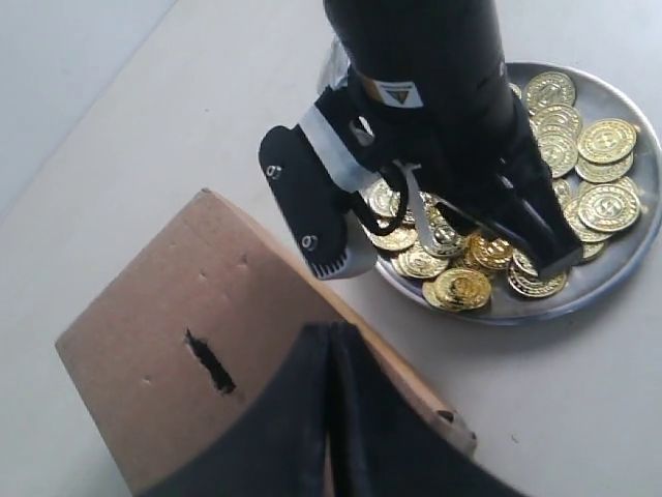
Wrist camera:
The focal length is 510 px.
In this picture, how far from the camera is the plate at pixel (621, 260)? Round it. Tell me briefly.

Somewhere near 31 cm.

